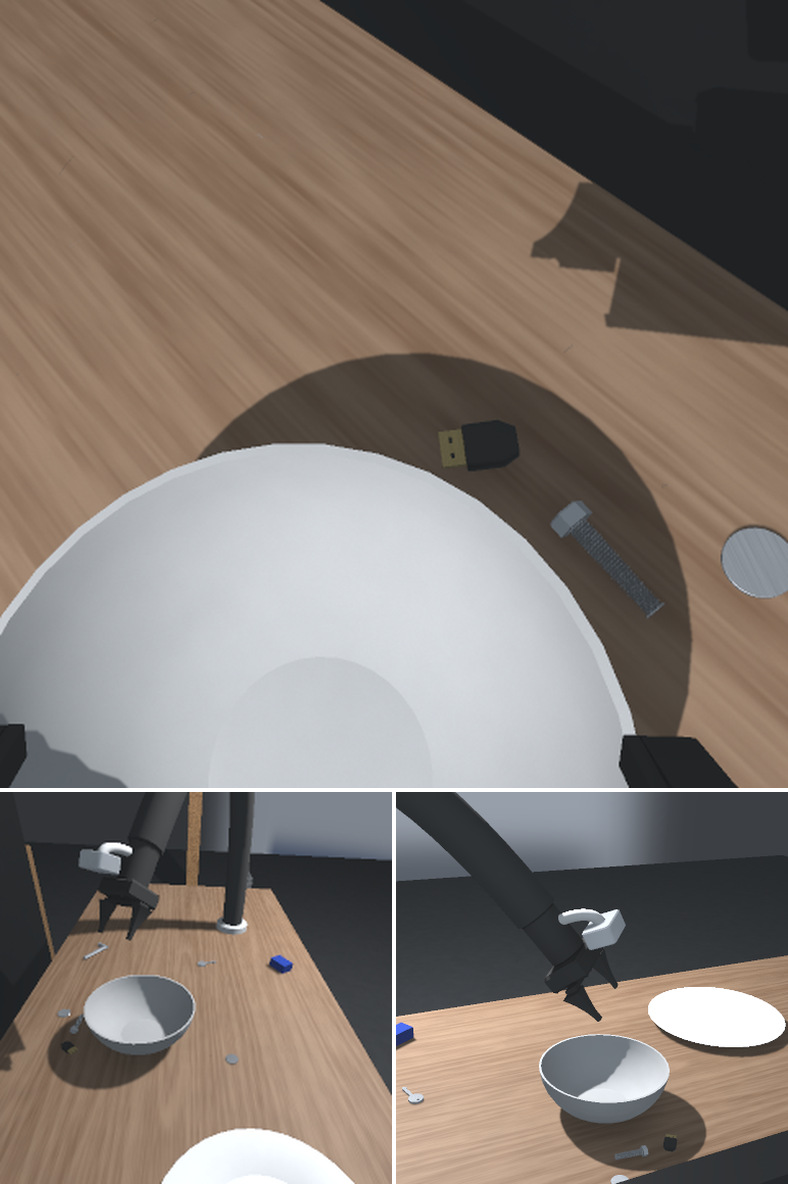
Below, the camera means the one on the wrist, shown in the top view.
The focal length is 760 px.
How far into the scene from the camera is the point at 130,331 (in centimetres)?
33.7

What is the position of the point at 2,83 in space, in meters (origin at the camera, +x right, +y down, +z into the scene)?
(-0.218, -0.173, 0.414)

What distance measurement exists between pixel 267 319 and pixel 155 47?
0.623 feet

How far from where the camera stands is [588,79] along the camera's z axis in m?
0.71

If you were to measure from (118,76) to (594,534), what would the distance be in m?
0.34

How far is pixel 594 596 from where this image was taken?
0.27 meters

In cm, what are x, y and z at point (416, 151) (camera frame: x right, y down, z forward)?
(1.0, -11.3, 35.7)

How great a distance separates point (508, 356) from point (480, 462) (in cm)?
4.9

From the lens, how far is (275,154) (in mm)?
367

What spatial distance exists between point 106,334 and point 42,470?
66 mm

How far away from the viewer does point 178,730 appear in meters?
0.26

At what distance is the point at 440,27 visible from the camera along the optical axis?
0.82 metres

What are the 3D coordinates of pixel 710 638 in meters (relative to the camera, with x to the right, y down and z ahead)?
(0.104, 0.081, 0.259)

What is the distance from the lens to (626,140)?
73.0 cm

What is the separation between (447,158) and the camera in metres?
0.35

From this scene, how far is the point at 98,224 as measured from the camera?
0.36m
